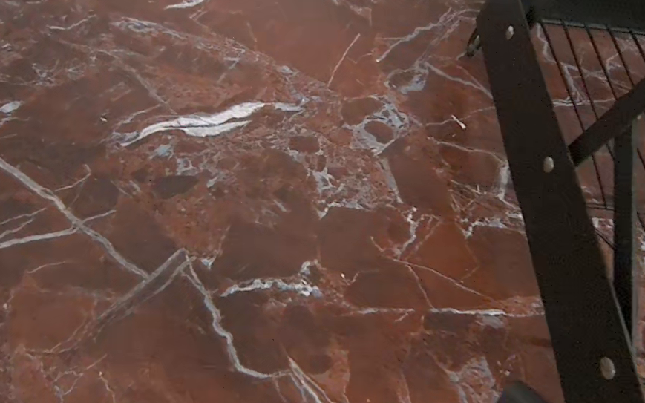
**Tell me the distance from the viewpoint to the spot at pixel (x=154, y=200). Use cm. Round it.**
around 29 cm

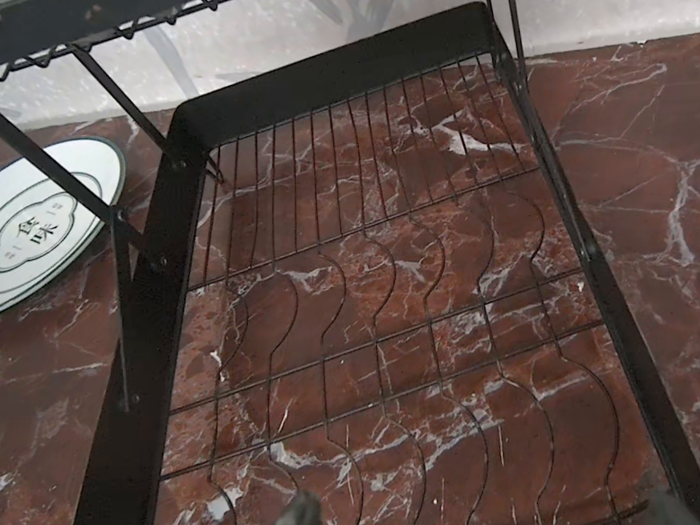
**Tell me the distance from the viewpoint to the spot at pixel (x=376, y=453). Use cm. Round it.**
around 34 cm

